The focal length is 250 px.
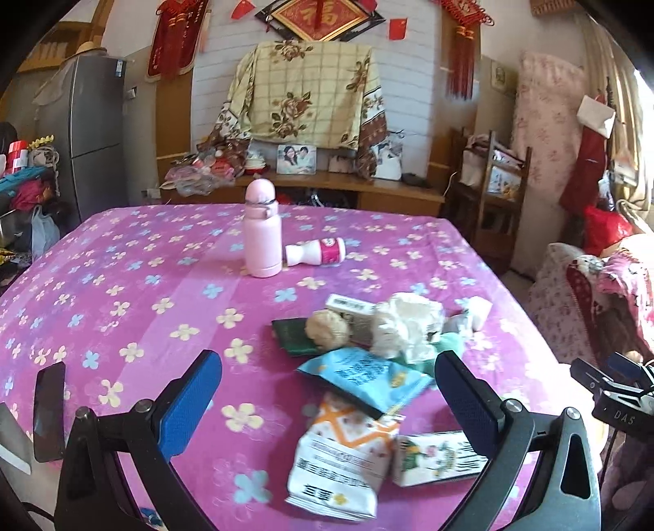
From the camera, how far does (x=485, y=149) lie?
1.12 meters

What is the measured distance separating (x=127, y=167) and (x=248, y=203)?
6.936ft

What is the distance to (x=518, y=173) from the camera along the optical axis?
113.6 cm

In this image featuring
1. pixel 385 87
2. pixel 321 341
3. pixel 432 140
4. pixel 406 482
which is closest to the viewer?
pixel 406 482

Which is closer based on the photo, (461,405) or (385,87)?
(461,405)

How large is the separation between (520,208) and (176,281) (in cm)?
180.5

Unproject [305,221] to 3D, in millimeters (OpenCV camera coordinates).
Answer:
(-59, -164, 686)

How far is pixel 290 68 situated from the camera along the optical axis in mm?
1124

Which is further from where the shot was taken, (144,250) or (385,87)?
(385,87)

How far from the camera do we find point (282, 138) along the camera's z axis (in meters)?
1.42

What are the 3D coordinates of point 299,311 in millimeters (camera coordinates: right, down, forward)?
(-40, 46, 371)

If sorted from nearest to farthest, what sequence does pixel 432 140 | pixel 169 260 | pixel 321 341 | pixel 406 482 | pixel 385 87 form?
pixel 406 482
pixel 321 341
pixel 169 260
pixel 385 87
pixel 432 140

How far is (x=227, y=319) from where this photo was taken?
0.34 m

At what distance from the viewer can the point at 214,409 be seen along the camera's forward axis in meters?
0.22

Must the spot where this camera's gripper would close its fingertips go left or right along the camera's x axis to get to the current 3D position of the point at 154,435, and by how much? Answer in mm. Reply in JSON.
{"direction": "left", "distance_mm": 52}

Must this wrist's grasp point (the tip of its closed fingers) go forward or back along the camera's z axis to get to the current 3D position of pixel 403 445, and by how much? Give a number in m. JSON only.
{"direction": "forward", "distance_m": 0.042}

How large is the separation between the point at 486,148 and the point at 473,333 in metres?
1.35

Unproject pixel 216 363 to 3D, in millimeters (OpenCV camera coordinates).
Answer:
(-52, 39, 106)

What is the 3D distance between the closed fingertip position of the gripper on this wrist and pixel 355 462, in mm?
136

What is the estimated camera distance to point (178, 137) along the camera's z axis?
1400mm

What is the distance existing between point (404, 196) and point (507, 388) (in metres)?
1.35

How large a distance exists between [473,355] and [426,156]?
1673 millimetres

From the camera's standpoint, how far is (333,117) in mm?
1332

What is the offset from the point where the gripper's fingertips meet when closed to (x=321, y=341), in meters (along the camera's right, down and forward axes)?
(-0.006, 0.034, 0.151)

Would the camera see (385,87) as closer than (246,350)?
No

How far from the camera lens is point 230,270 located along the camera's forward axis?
1.488 ft

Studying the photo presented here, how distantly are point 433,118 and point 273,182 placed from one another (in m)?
1.21
